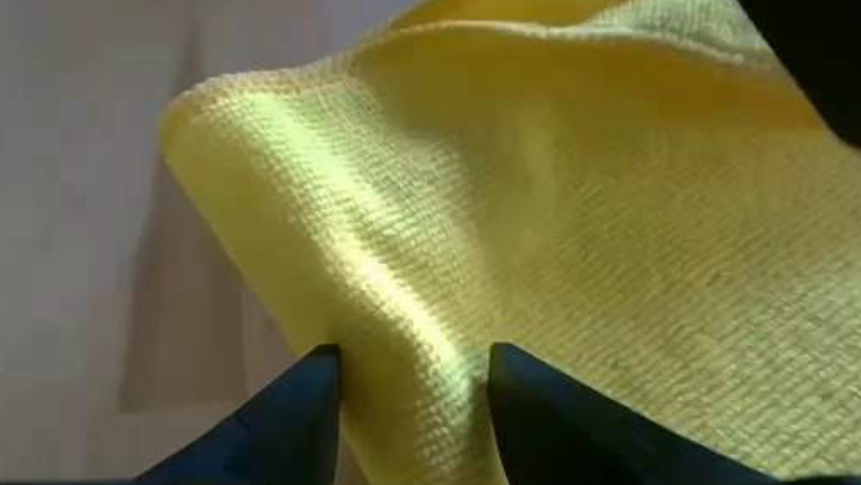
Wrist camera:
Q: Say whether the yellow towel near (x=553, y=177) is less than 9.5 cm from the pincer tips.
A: Yes
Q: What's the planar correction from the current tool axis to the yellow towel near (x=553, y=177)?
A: Right 3.4 cm and up 3.1 cm
